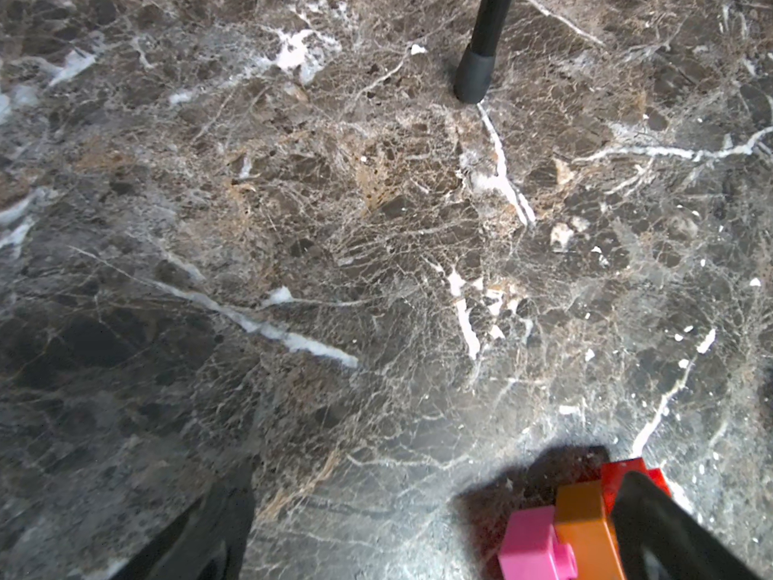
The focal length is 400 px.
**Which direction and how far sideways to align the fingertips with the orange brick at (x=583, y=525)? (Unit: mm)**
59 to the right

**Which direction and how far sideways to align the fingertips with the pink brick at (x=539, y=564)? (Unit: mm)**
40 to the right

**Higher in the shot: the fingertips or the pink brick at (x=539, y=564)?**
the fingertips

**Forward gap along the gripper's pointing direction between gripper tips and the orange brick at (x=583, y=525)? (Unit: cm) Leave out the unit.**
2.9

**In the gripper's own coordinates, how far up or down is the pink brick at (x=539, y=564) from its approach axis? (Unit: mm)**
62 down

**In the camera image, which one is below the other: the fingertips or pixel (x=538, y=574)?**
pixel (x=538, y=574)

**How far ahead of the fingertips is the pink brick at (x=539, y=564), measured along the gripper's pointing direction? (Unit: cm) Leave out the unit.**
1.7

